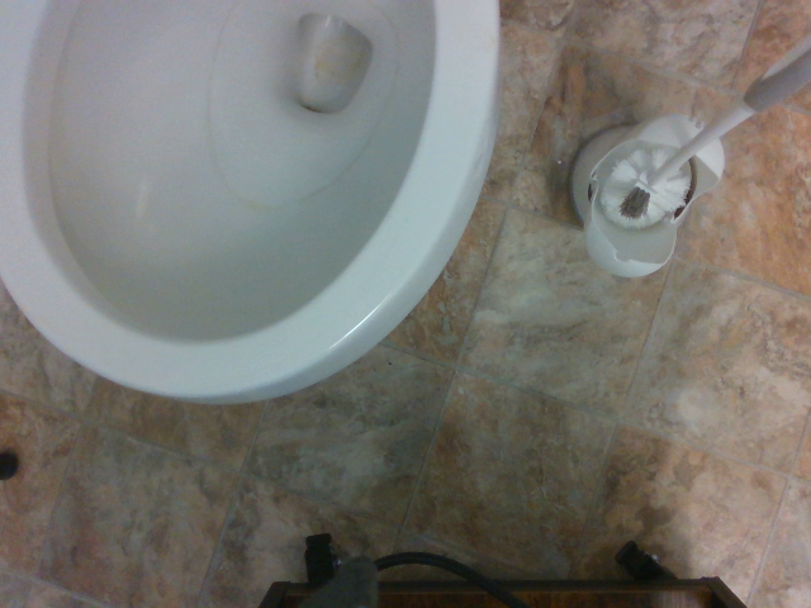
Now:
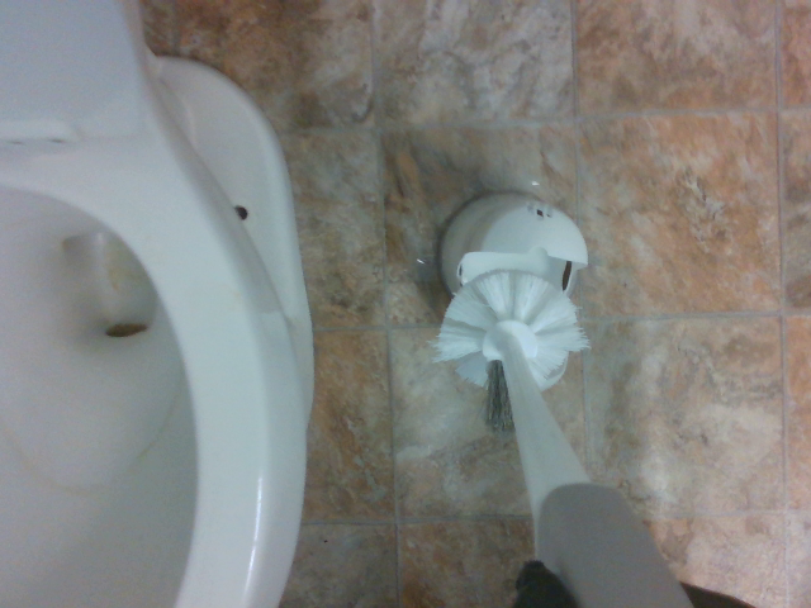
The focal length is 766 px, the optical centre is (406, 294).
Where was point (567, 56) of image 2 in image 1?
[741, 35]
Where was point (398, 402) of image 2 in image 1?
[496, 270]
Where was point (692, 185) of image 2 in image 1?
[806, 179]
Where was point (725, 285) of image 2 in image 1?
[805, 270]
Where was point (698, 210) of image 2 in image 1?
[804, 201]
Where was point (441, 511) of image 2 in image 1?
[498, 372]
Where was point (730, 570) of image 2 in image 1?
[723, 512]
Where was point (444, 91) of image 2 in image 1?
[629, 28]
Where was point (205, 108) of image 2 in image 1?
out of view
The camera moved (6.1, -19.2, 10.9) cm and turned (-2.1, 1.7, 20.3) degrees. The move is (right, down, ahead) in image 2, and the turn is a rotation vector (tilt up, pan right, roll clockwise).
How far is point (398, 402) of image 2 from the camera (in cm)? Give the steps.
Same point in image 1: (496, 270)
Lens distortion: small
With the camera's turn undone = (496, 270) rotated by (2.1, -1.7, -20.3) degrees = (455, 217)
Disparity in y = 217 - 402 = -185 px
Pixels from centre = 217 - 294 = -77 px
Depth = (focal length * move down - pixels from centre * move ahead) / disparity = (766 * (-19.2) - (-77) * 10.9) / (-185) = (-14707.2 - (-839.3)) / (-185) = -13867.9 / (-185) = 75.0 cm
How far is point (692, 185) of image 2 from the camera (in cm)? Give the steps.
Same point in image 1: (806, 179)
Lens distortion: small
With the camera's turn undone = (806, 179) rotated by (2.1, -1.7, -20.3) degrees = (713, 25)
Disparity in y = 25 - 185 = -160 px
Pixels from centre = 25 - 294 = -269 px
Depth = (focal length * move down - pixels from centre * move ahead) / disparity = (766 * (-19.2) - (-269) * 10.9) / (-160) = (-14707.2 - (-2932.1)) / (-160) = -11775.1 / (-160) = 73.6 cm
